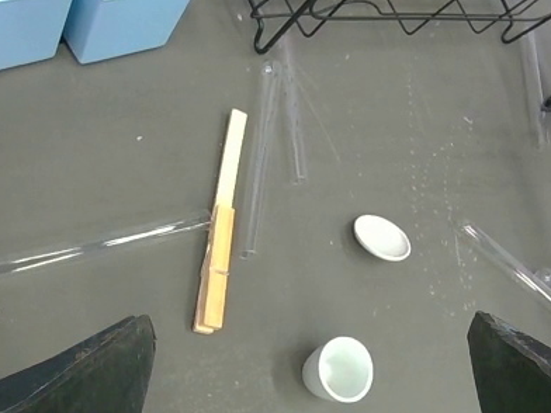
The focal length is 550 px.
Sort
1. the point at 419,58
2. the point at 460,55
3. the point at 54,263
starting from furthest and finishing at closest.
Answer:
the point at 460,55
the point at 419,58
the point at 54,263

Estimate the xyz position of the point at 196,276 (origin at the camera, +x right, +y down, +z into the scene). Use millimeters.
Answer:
(-55, 48, 380)

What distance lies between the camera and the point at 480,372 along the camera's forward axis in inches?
5.24

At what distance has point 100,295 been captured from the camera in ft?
1.131

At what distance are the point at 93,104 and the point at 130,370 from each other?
298mm

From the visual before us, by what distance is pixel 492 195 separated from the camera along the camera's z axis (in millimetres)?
575

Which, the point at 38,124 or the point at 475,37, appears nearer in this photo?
the point at 38,124

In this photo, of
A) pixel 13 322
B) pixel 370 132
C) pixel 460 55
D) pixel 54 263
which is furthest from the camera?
pixel 460 55

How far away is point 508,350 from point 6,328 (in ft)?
0.942

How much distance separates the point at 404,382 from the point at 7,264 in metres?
0.302

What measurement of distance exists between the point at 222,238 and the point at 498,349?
27.9cm

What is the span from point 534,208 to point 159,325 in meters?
0.451

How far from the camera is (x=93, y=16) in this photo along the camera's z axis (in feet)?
1.164

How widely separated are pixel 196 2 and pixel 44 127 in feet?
0.580

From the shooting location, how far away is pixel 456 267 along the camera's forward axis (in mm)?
510

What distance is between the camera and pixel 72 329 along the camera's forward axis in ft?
1.081

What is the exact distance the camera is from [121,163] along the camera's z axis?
386 mm

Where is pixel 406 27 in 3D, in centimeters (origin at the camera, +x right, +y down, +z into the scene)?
(14.2, -19.3, 60.4)

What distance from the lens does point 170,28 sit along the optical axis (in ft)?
1.376

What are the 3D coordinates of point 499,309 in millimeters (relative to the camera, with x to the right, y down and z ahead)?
(219, 101, 518)

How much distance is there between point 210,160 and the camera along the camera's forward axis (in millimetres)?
421

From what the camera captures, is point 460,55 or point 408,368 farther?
point 460,55
